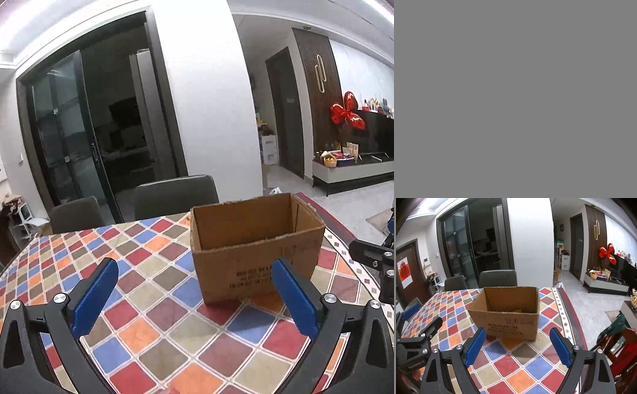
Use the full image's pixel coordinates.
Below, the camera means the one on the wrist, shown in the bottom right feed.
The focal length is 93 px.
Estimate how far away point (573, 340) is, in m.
0.297
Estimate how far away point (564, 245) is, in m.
2.927
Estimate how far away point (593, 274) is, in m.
1.520
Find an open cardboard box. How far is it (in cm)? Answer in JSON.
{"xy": [507, 318], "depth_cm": 26.2}
